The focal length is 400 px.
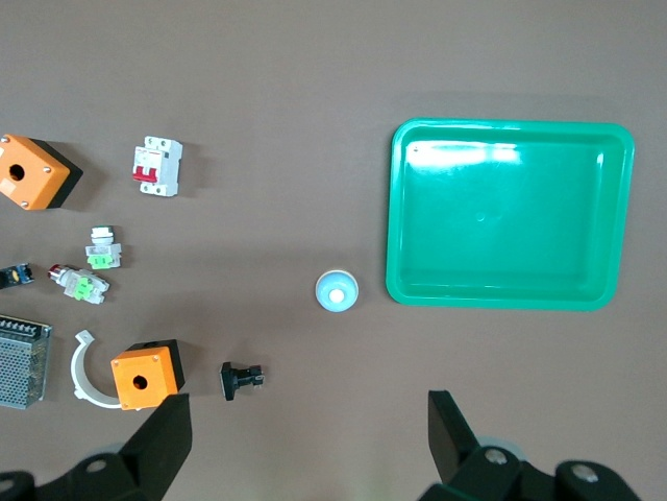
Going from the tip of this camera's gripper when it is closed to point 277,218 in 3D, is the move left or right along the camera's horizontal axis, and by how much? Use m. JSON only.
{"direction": "left", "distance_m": 0.076}

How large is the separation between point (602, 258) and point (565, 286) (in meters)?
0.064

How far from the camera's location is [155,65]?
57.1cm

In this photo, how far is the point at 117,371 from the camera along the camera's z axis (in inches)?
22.56

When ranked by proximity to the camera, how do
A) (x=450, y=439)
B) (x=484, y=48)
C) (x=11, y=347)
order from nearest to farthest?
(x=450, y=439), (x=484, y=48), (x=11, y=347)

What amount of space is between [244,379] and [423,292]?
0.303 metres

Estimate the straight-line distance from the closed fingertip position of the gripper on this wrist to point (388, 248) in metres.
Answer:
0.435

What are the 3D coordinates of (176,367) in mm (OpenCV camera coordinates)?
(-244, 177, 616)

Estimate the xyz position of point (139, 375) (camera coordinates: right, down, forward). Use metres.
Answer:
(-0.283, 0.177, 0.576)

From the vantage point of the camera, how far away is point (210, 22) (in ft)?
1.840

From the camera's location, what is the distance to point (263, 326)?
2.055ft

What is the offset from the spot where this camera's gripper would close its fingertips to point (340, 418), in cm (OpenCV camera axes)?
(1.8, 20.6, 48.2)

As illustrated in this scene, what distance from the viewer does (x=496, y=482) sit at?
9.4cm

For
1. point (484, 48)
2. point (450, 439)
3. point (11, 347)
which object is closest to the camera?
point (450, 439)

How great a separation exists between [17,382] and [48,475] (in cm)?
18.7

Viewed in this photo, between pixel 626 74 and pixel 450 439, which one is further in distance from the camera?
pixel 626 74

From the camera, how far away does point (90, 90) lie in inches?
22.77

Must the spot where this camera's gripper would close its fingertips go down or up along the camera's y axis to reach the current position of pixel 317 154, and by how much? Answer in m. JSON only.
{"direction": "up", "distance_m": 0.200}

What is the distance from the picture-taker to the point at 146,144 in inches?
21.51

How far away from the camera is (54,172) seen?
53.7cm

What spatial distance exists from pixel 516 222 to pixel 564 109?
6.75 inches

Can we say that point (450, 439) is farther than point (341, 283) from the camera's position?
No

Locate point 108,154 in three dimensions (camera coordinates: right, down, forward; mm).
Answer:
(-336, -144, 592)

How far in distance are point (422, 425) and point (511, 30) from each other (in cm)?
60.0

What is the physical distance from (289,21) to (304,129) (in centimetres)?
14.9

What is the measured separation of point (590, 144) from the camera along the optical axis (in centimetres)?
56.9
